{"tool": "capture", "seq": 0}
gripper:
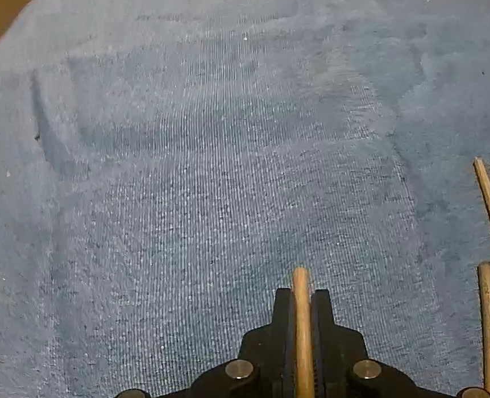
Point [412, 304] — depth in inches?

4.8 in

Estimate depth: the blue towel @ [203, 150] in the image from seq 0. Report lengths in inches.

6.5 in

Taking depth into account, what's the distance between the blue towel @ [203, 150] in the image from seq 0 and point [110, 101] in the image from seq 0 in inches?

2.8 in

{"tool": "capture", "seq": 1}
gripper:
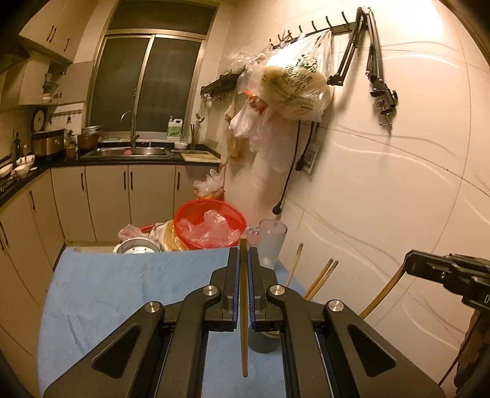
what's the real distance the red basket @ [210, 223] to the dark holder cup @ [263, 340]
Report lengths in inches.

22.2 in

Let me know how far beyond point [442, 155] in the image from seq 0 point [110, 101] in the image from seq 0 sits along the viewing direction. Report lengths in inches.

1.1 in

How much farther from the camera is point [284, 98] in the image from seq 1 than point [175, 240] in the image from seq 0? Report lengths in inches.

13.2 in

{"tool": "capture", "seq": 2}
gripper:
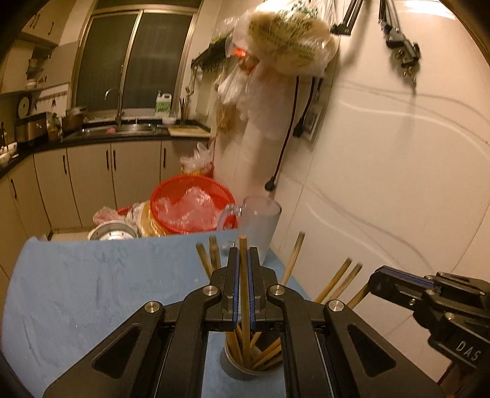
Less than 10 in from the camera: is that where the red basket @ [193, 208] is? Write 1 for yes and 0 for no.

0

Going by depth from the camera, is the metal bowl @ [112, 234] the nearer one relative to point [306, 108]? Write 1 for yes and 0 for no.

0

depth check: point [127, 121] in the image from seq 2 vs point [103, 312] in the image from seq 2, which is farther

point [127, 121] in the image from seq 2

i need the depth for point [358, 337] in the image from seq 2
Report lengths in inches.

1.8 in

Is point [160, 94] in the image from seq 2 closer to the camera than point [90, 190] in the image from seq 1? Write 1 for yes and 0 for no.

0

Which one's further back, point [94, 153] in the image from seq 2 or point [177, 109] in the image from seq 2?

point [177, 109] in the image from seq 2

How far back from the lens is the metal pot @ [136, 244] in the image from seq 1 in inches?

30.8 in

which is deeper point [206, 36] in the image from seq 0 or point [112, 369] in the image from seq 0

point [206, 36] in the image from seq 0

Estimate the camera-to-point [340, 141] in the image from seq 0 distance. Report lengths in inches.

6.5 in

